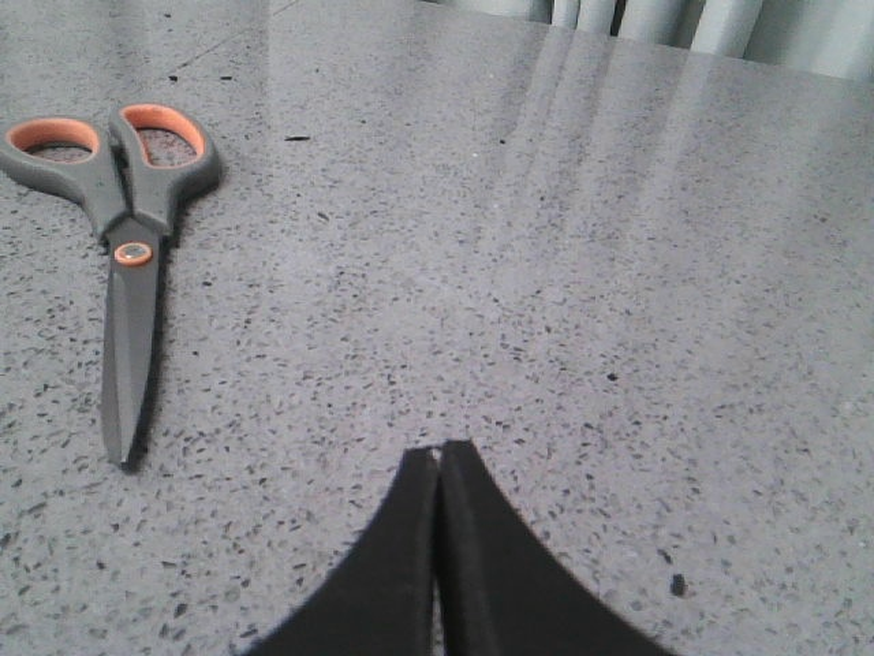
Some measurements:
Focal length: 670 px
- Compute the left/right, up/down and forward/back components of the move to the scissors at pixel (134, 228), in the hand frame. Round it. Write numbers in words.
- Left: ten centimetres / up: two centimetres / forward: thirteen centimetres
